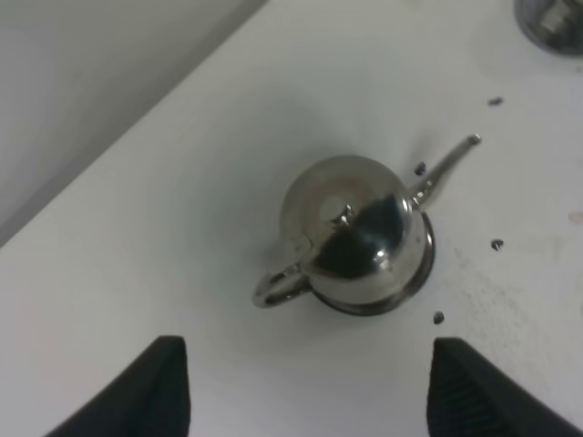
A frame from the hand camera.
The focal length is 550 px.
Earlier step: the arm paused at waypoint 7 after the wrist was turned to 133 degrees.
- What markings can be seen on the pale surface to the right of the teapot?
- There are a few small dark spots scattered on the pale surface.
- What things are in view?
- A teapot on a pale surface, part of another shiny object at the top right corner, and two dark gripper fingers at the bottom edge.
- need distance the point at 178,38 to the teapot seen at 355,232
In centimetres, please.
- 28.2 cm
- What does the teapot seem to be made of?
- Shiny metal, likely stainless steel
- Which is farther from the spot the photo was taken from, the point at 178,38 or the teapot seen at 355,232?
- The point at 178,38
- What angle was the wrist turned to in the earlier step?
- The wrist was turned to 133 degrees.
